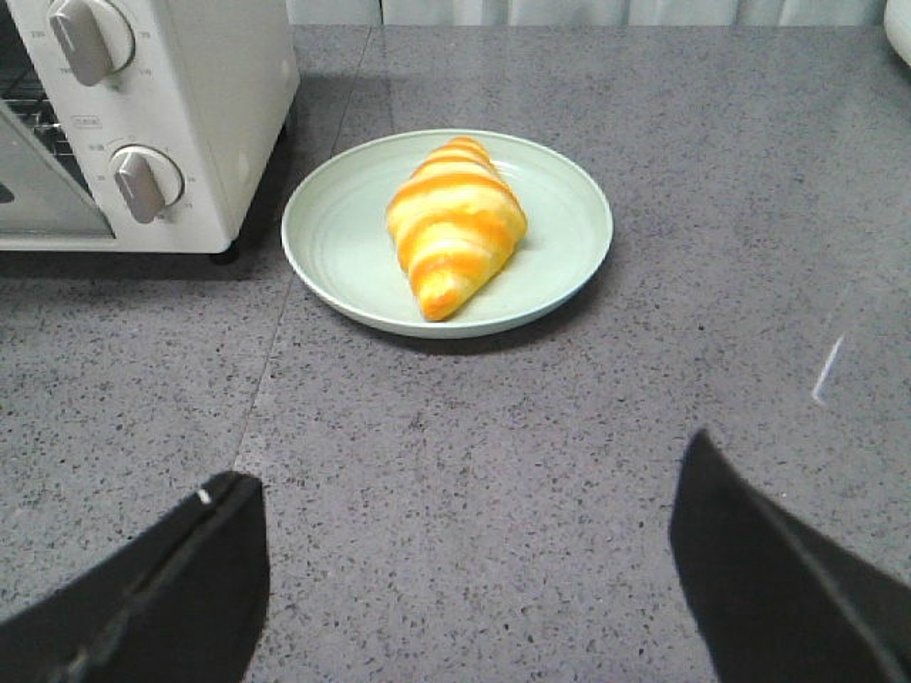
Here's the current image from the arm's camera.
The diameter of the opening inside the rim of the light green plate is 0.187 m.
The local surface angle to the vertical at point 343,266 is 85°.
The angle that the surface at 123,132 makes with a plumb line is 3°.
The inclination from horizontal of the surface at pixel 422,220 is 33°.
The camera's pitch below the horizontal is 46°.
